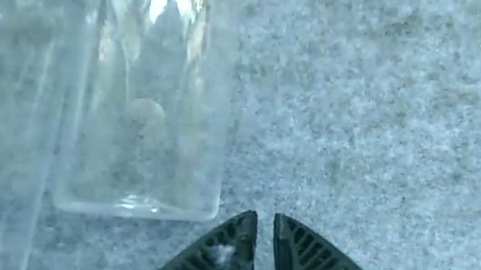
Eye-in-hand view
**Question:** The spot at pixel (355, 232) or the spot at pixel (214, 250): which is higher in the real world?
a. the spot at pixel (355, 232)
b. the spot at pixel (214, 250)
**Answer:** b.

